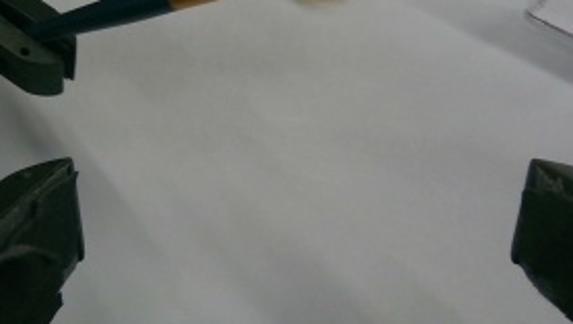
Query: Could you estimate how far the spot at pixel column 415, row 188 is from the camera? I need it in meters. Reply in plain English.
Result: The estimated depth of the spot at pixel column 415, row 188 from the camera is 0.194 meters.
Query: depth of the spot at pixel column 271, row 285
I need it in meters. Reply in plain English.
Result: The distance from the camera to the spot at pixel column 271, row 285 is 0.182 meters.
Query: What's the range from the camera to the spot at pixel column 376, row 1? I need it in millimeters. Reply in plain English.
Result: From where the picture was taken, the spot at pixel column 376, row 1 is about 260 millimeters away.
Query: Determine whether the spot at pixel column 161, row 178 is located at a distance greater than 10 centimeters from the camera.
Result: yes
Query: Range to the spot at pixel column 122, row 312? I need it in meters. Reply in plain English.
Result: The camera is separated from the spot at pixel column 122, row 312 by 0.185 meters.
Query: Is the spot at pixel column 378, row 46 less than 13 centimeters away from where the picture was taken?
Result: no
